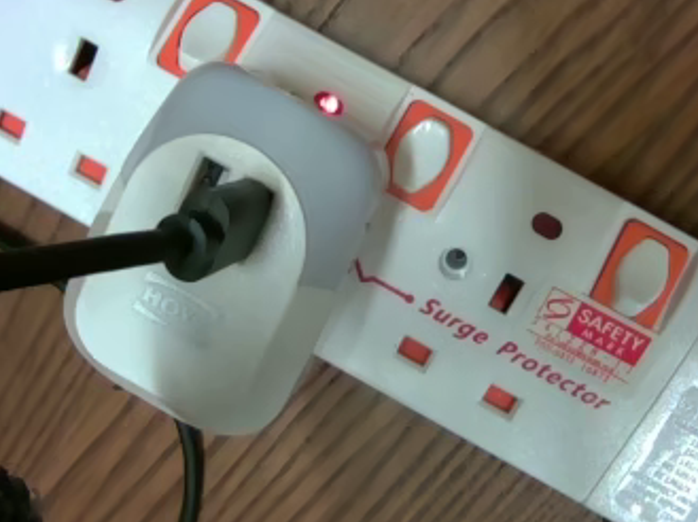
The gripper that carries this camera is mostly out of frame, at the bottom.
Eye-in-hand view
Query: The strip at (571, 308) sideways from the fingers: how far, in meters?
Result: 0.039m right.
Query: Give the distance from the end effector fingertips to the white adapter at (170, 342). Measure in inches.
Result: Approx. 2.3in.
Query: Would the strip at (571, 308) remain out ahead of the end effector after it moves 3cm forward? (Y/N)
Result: Y.
